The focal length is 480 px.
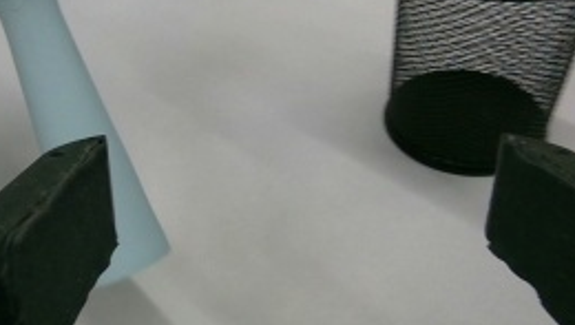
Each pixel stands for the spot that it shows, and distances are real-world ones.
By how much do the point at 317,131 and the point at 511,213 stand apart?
182 millimetres

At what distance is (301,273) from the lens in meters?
0.207

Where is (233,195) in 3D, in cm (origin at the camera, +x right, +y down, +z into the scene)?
(-2.7, 1.6, 24.1)

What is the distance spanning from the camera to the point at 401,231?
0.720 ft

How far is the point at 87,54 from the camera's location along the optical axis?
35.6cm

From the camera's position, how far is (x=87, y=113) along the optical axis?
0.152 metres

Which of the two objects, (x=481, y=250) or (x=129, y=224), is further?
(x=481, y=250)

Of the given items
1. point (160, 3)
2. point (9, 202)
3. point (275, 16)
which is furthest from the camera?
point (160, 3)

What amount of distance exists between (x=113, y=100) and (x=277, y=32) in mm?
130

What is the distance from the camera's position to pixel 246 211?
23.4cm

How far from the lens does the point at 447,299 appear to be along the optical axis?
0.640ft

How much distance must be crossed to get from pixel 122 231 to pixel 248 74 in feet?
0.624

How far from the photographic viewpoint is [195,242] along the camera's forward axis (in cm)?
22.3

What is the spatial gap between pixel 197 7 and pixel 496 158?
271 millimetres

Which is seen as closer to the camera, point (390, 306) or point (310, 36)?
point (390, 306)

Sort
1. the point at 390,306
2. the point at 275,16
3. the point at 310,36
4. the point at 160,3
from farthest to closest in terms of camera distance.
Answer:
the point at 160,3
the point at 275,16
the point at 310,36
the point at 390,306

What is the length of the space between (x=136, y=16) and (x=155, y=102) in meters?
0.132

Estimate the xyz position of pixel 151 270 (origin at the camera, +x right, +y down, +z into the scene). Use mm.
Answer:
(-60, 48, 213)

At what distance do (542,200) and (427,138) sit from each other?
0.157 metres

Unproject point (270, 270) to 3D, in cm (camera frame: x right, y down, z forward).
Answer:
(-0.7, 4.6, 21.0)

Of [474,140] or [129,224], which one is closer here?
[129,224]

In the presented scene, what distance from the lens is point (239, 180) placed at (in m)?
0.249

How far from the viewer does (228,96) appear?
30.2cm
